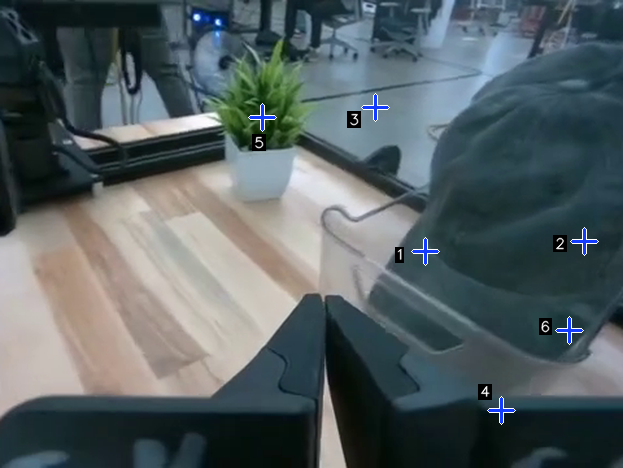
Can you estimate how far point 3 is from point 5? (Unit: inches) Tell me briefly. From point 5 to point 3 it is 133.5 inches.
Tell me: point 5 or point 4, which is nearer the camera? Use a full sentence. Looking at point 5 and point 4, what sits nearer the lens is point 4.
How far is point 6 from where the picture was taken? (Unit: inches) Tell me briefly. The z-distance from the camera to point 6 is 11.0 inches.
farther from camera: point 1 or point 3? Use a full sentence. In terms of distance to the camera, between point 1 and point 3 the larger belongs to point 3.
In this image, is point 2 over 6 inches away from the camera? yes
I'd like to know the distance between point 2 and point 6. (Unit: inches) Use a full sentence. Measured point to point, point 2 and point 6 are 2.4 inches apart.
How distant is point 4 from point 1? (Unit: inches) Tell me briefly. The distance from point 1 to point 4 is 12.2 inches.
